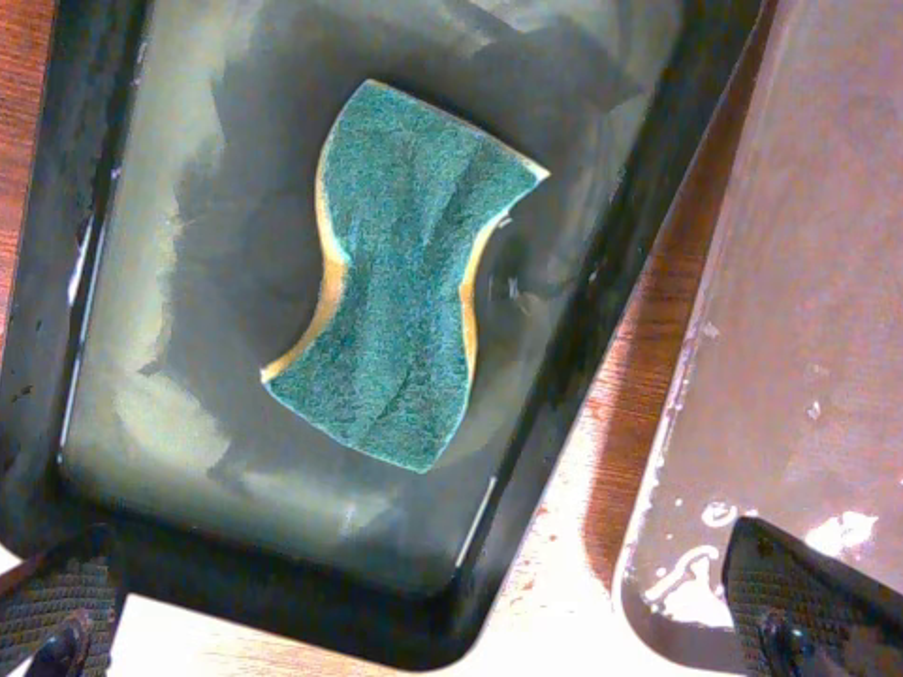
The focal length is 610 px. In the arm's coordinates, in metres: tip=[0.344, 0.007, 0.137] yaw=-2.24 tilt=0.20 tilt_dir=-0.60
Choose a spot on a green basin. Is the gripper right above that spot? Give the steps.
Green basin: pixel (89, 283)
Going straight down, the gripper lands at: (432, 350)
Error right in the image ≈ -0.130 m
Error up in the image ≈ 0.019 m
Image right, in the arm's axes = (cos(yaw), sin(yaw)) = (cos(-2.24), sin(-2.24)) = (-0.620, -0.784)
Image up, in the arm's axes = (-sin(yaw), cos(yaw)) = (0.784, -0.620)
Move = error right × image right + error up × image up = -0.130 × (-0.620, -0.784) + 0.019 × (0.784, -0.620) = (0.095, 0.090) m
Goal = tip + move = (0.344, 0.007) + (0.095, 0.090) = (0.439, 0.097) m
Distance to move = √(0.095² + 0.090²) = 0.131 m
Lined up (within 0.02 m)? 0.131 ≥ 0.02, so no
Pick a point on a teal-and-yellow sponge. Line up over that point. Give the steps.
Teal-and-yellow sponge: pixel (397, 283)
Going straight down, the gripper lands at: (432, 350)
Error right in the image ≈ -0.011 m
Error up in the image ≈ 0.023 m
Image right, in the arm's axes = (cos(yaw), sin(yaw)) = (cos(-2.24), sin(-2.24)) = (-0.620, -0.784)
Image up, in the arm's axes = (-sin(yaw), cos(yaw)) = (0.784, -0.620)
Move = error right × image right + error up × image up = -0.011 × (-0.620, -0.784) + 0.023 × (0.784, -0.620) = (0.025, -0.006) m
Goal = tip + move = (0.344, 0.007) + (0.025, -0.006) = (0.369, 0.001) m
Distance to move = √(0.025² + (-0.006)²) = 0.026 m
Lined up before moving (within 0.02 m)? 0.026 ≥ 0.02, so no
